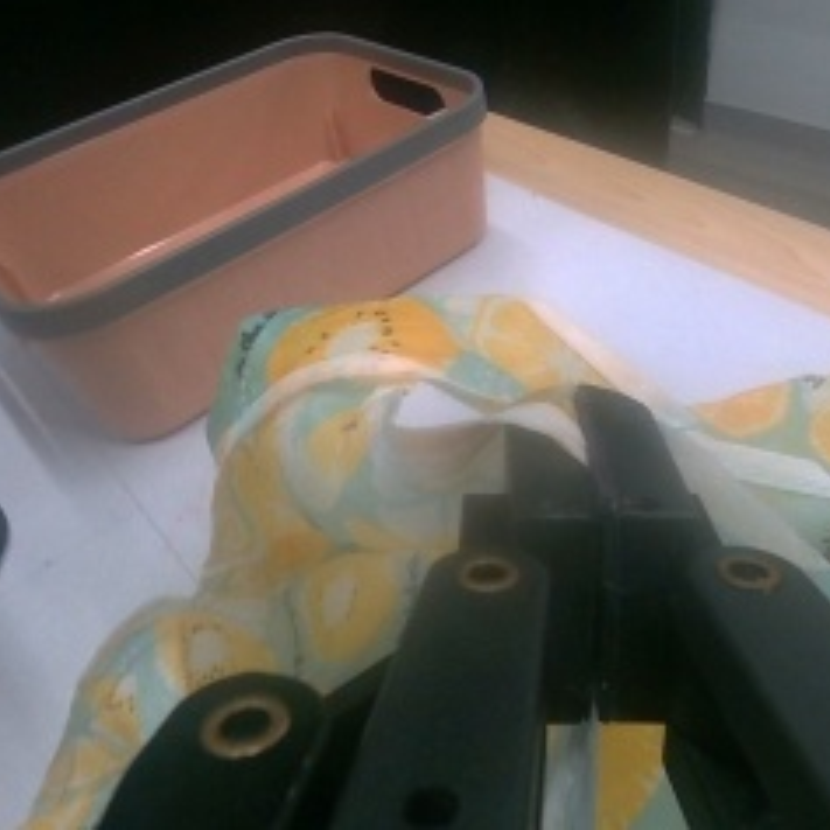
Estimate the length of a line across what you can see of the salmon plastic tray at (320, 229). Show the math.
Physical span ≈ 24.0 cm
Edges: (3, 325), (477, 132)
Apparent span = √((477 - 3)² + (325 - 132)²) = 512 px
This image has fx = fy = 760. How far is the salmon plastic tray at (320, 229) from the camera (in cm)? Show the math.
Depth = focal length · physical span / apparent span = 760 · 24.0 / 512 = 35.6 cm
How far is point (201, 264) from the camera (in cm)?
32.5
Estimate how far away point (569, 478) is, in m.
0.089
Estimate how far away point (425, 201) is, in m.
0.402
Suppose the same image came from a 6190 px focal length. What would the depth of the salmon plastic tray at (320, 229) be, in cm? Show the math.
Depth = focal length · physical span / apparent span = 6190 · 24.0 / 512 = 290.2 cm
